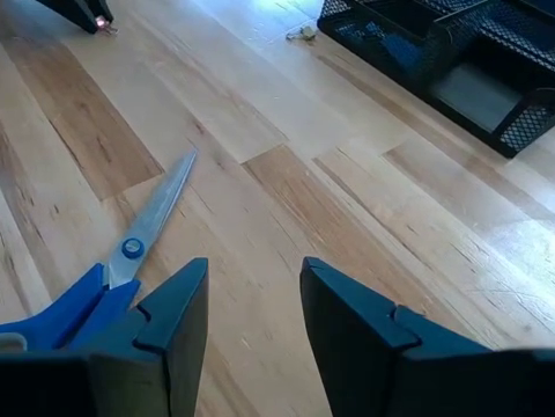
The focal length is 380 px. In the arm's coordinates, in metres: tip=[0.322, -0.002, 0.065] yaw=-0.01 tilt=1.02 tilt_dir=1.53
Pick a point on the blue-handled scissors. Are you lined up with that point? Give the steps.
Blue-handled scissors: at (95, 301)
Spot straight below the gripper: (239, 356)
Offset right in the image ≈ -0.067 m
Offset up in the image ≈ 0.021 m
Image right, in the arm's axes = (cos(yaw), sin(yaw)) = (cos(-0.01), sin(-0.01)) = (1.000, -0.010)
Image up, in the arm's axes = (-sin(yaw), cos(yaw)) = (0.010, 1.000)
Move = offset right × image right + offset up × image up = -0.067 × (1.000, -0.010) + 0.021 × (0.010, 1.000) = (-0.067, 0.022) m
Goal = tip + move = (0.322, -0.002) + (-0.067, 0.022) = (0.255, 0.020) m
Distance to move = √((-0.067)² + 0.022²) = 0.071 m
Lined up (within 0.02 m)? 0.071 ≥ 0.02, so no
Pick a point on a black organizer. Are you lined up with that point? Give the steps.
Black organizer: at (486, 57)
Spot straight below the gripper: (239, 356)
Offset right in the image ≈ 0.230 m
Offset up in the image ≈ 0.265 m
Image right, in the arm's axes = (cos(yaw), sin(yaw)) = (cos(-0.01), sin(-0.01)) = (1.000, -0.010)
Image up, in the arm's axes = (-sin(yaw), cos(yaw)) = (0.010, 1.000)
Move = offset right × image right + offset up × image up = 0.230 × (1.000, -0.010) + 0.265 × (0.010, 1.000) = (0.233, 0.263) m
Goal = tip + move = (0.322, -0.002) + (0.233, 0.263) = (0.555, 0.261) m
Distance to move = √(0.233² + 0.263²) = 0.351 m
Lined up (within 0.02 m)? 0.351 ≥ 0.02, so no
